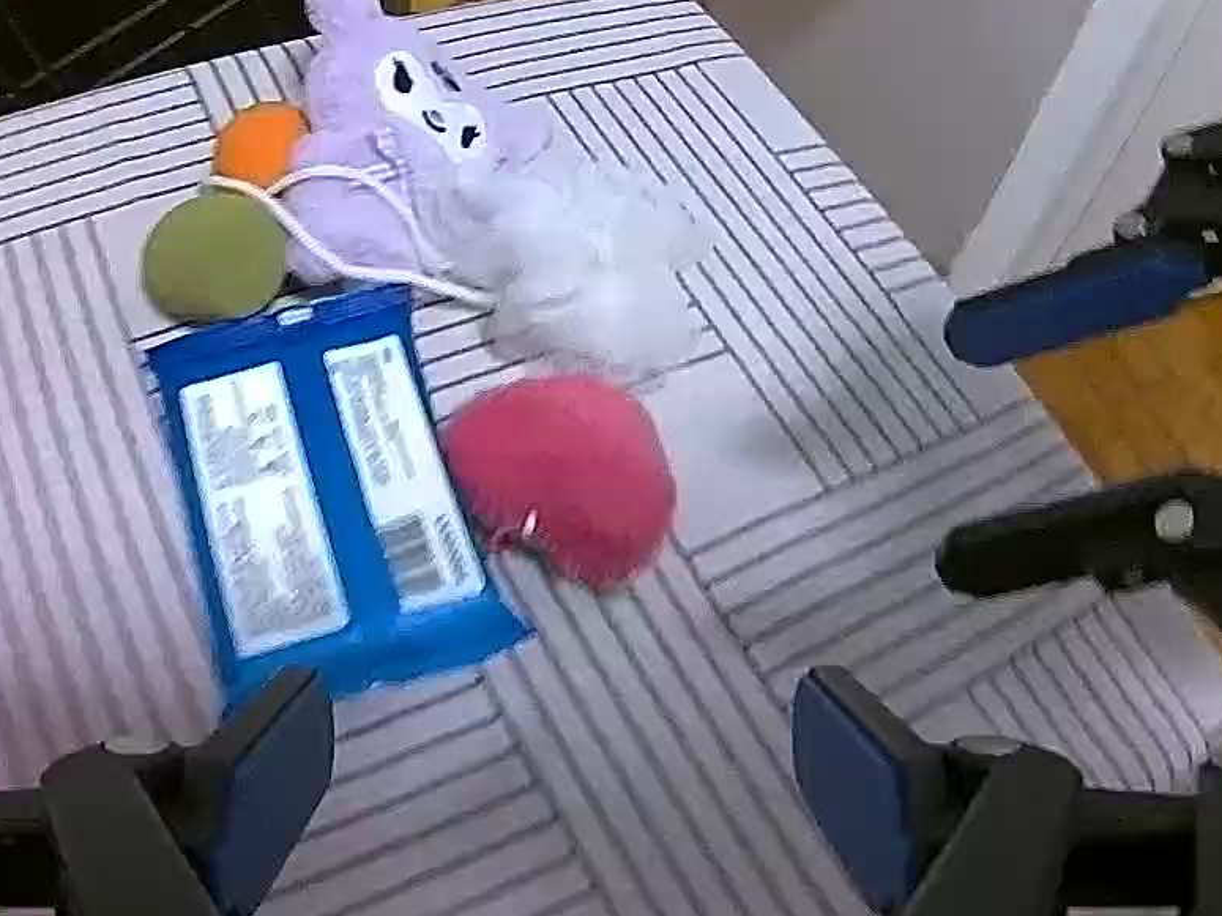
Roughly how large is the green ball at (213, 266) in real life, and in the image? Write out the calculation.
Physical span ≈ 3.8 cm
Edges: (213, 191), (213, 320)
Apparent span = 320 - 191 = 129 px
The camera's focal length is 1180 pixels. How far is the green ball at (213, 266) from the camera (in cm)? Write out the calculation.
Depth = focal length × physical span / apparent span = 1180 × 3.8 / 129 = 34.8 cm
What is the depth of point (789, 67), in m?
1.19
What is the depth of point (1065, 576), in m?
0.19
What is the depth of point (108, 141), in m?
0.40
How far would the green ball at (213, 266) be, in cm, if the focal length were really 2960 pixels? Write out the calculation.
Depth = focal length × physical span / apparent span = 2960 × 3.8 / 129 = 87.2 cm
